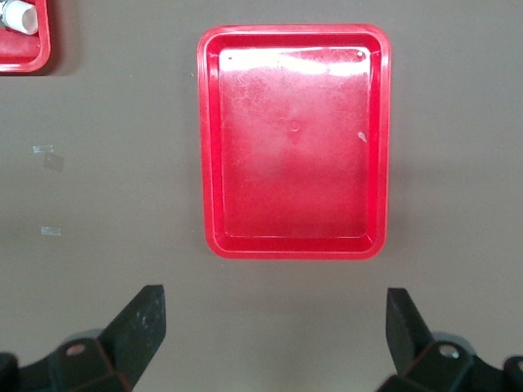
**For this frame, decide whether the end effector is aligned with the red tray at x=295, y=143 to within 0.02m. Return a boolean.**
false

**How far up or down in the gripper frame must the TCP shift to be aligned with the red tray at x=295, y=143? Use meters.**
0.037m up

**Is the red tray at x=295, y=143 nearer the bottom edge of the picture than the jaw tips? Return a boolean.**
false

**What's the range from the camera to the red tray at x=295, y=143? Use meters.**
approximately 0.557m

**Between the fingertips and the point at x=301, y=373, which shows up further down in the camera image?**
the point at x=301, y=373

